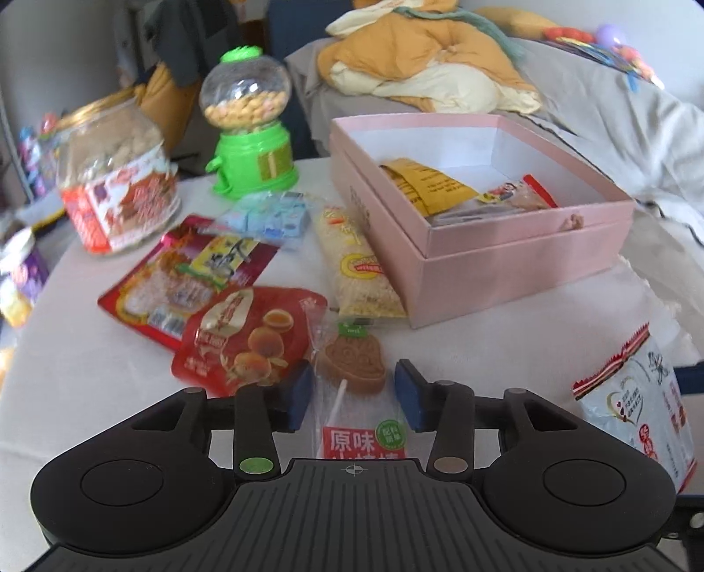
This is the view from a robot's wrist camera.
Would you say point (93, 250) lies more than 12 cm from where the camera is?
Yes.
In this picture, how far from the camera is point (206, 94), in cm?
23.7 cm.
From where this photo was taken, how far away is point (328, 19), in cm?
113.2 cm.
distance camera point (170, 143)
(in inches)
52.1 in.
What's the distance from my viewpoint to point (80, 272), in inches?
9.1 in.
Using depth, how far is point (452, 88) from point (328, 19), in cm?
91.4 cm.
